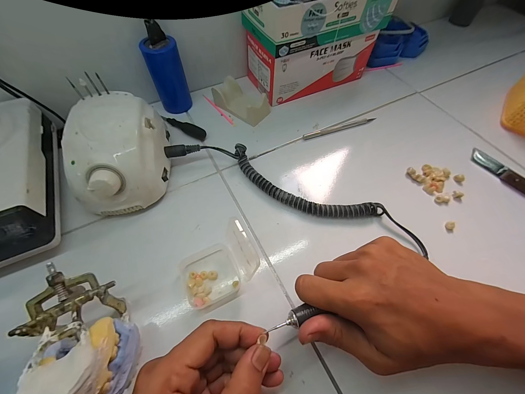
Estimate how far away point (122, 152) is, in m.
0.247
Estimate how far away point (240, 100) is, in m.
0.379
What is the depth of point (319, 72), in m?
0.374
